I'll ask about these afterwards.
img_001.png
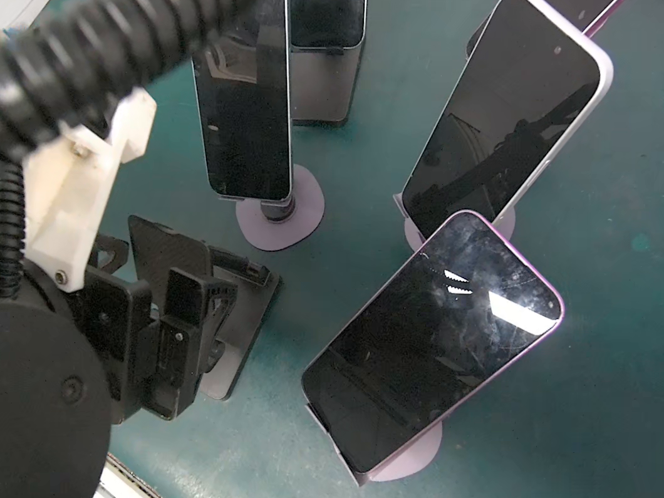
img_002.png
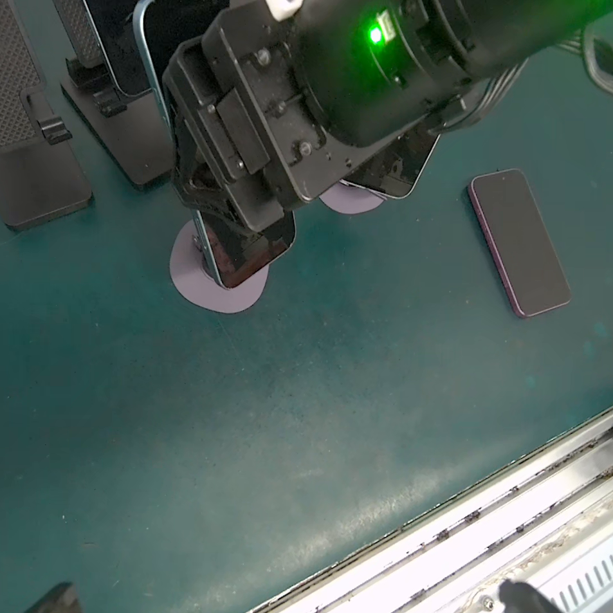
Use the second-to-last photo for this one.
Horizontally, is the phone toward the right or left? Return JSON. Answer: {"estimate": "right"}
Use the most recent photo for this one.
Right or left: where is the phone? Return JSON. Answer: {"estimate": "right"}
